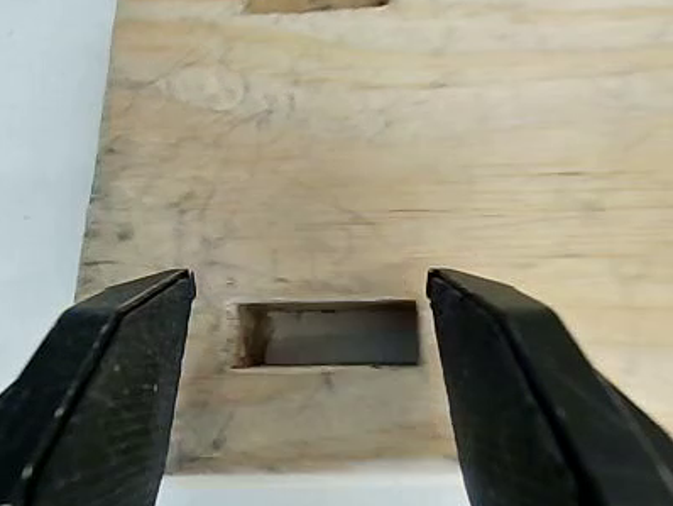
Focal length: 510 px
[request] How far off is pixel (x=477, y=259) from whoever took this picture?
[reply] It's roughly 10.8 centimeters from the lens.
[request] Measure the straight-line distance from pixel (x=618, y=231) to pixel (x=548, y=165).
[reply] Best guess: 2.0 centimeters.
[request] Pixel (x=203, y=374) — depth?
[reply] Estimated at 10.1 centimeters.
[request] Distance between pixel (x=361, y=107) and pixel (x=447, y=55) please
[reply] Best guess: 2.5 centimeters.
